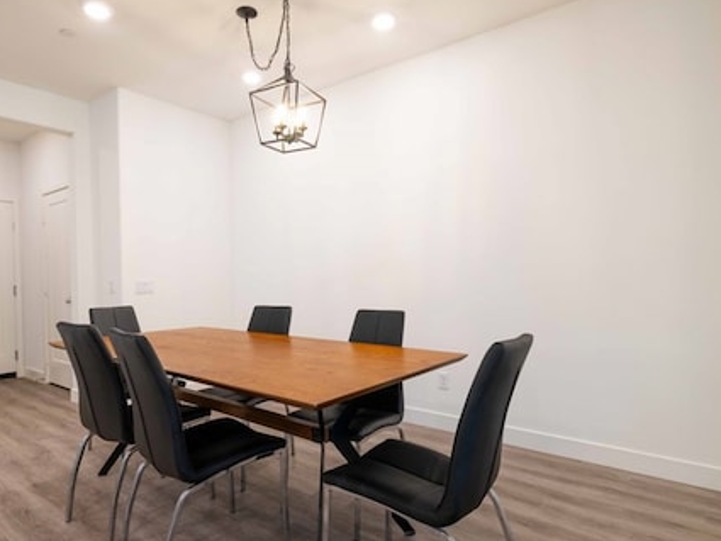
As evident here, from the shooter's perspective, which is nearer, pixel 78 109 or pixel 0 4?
pixel 0 4

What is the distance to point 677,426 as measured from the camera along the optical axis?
2.67 metres

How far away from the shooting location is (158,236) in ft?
13.5

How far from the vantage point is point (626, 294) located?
282cm

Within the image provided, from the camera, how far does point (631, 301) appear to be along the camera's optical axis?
280cm

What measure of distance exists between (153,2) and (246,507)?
117 inches

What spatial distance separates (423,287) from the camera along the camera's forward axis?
3529 millimetres

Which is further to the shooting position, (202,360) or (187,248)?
(187,248)

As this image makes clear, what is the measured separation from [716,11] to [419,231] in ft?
6.61

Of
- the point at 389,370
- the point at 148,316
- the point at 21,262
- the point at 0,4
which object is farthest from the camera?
the point at 21,262

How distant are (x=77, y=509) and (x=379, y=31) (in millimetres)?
3427

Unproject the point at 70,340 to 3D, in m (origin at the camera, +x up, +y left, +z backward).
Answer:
(-0.32, 1.32, -1.91)

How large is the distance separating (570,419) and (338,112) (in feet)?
9.79

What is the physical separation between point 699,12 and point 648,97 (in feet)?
1.48

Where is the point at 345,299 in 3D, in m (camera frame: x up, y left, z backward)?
(-0.26, 0.15, -3.94)

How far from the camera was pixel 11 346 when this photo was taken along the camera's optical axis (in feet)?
16.1

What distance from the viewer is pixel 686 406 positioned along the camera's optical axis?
2.65 metres

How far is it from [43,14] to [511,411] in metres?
4.05

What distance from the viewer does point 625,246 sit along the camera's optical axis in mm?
2826

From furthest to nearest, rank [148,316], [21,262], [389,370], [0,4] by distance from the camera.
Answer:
[21,262]
[148,316]
[0,4]
[389,370]

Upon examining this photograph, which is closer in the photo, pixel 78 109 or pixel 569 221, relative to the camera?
pixel 569 221

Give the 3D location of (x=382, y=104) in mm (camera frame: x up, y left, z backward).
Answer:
(1351, -158, -3737)

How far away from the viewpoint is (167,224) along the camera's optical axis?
4.19 metres
